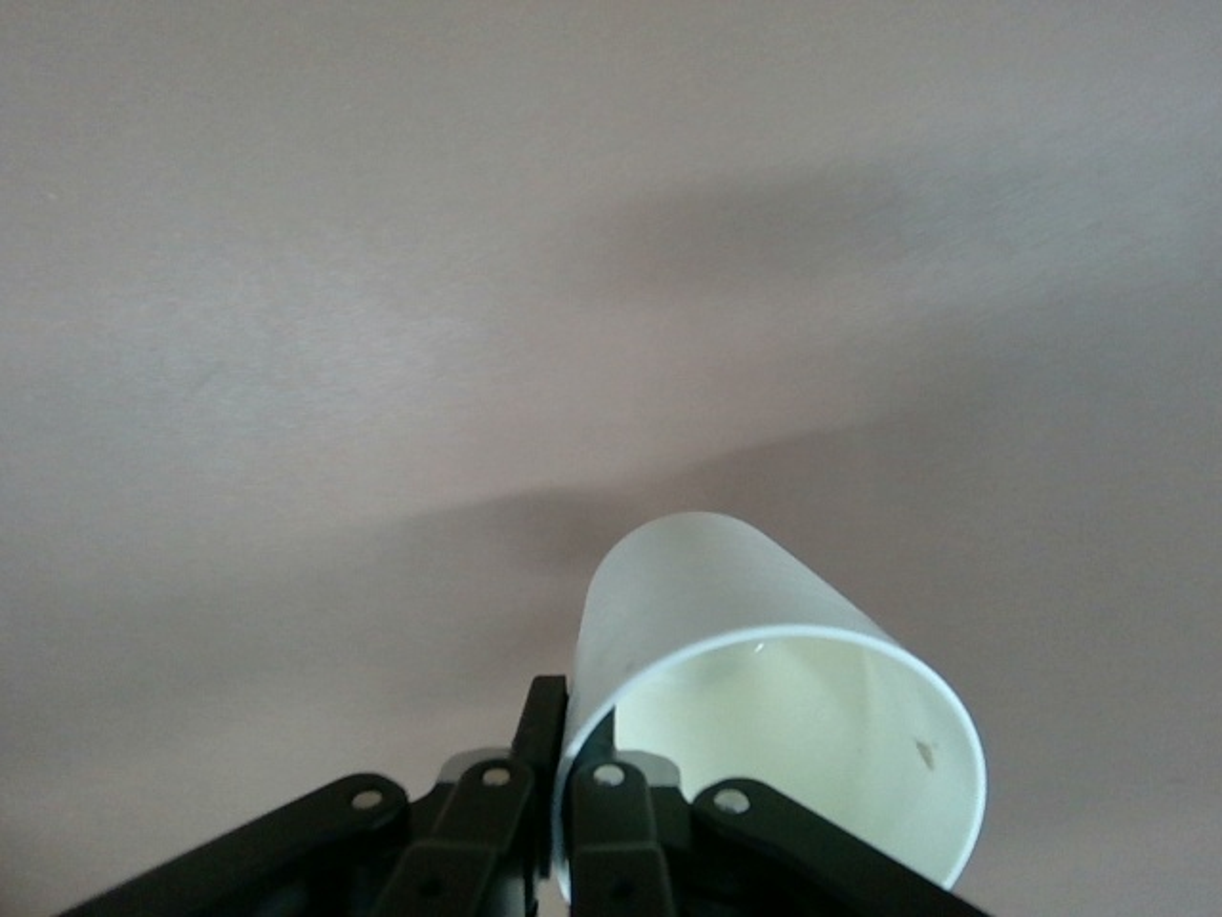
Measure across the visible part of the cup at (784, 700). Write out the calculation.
Real span ≈ 6.8 cm
Edge pixels: (569, 705), (957, 697)
Span in the image = sqrt((957 - 569)^2 + (705 - 697)^2) = 388 px
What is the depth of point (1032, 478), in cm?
26.4
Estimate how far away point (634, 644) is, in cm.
12.8
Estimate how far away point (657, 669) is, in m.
0.116
